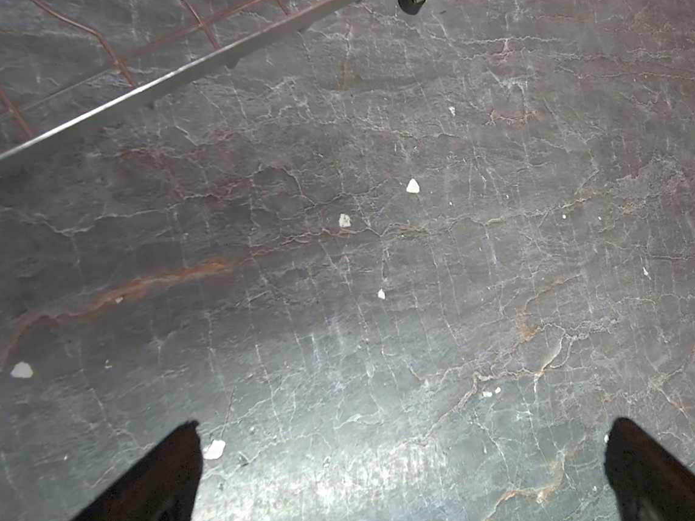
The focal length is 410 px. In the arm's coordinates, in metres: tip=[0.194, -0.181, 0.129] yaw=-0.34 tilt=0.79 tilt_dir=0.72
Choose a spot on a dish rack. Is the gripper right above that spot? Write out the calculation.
Dish rack: pixel (29, 123)
Going straight down, the gripper lands at: (288, 370)
Offset right in the picture ≈ -0.112 m
Offset up in the picture ≈ 0.099 m
Picture right, in the arm's axes = (cos(yaw), sin(yaw)) = (cos(-0.34), sin(-0.34)) = (0.943, -0.333)
Picture up, in the arm's axes = (-sin(yaw), cos(yaw)) = (0.333, 0.943)
Move = offset right * picture right + offset up * picture up = -0.112 * (0.943, -0.333) + 0.099 * (0.333, 0.943) = (-0.073, 0.131) m
Goal = tip + move = (0.194, -0.181) + (-0.073, 0.131) = (0.121, -0.050) m
Length of the move = sqrt((-0.073)^2 + 0.131^2) = 0.150 m
Lined up (within 0.02 m)? 0.150 >= 0.02, so no
